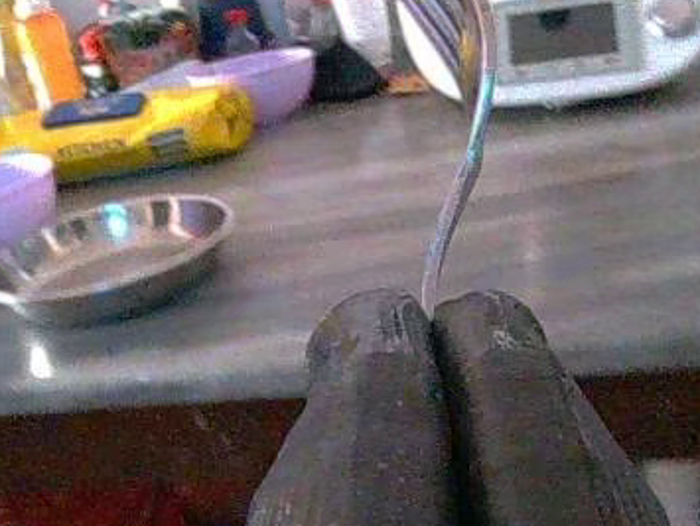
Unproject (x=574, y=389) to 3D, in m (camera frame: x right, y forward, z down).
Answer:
(0.022, 0.079, 0.012)

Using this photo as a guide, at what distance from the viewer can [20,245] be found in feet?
1.694

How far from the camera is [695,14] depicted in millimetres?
665

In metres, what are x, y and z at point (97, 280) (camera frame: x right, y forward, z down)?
(-0.160, 0.507, 0.011)

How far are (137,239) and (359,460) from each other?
501 mm

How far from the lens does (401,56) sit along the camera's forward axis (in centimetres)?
93.7

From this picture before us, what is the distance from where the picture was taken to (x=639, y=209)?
47.8 centimetres

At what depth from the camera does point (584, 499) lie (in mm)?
62

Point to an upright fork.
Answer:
[470,46]

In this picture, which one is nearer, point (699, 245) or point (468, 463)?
point (468, 463)

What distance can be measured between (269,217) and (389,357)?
19.54 inches

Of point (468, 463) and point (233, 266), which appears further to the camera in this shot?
point (233, 266)

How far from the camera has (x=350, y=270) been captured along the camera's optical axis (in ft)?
1.515

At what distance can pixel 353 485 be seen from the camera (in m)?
0.062

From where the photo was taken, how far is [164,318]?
0.447 metres

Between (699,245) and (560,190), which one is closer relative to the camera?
(699,245)

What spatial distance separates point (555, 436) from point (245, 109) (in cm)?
71.6

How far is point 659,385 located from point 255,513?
0.339 m
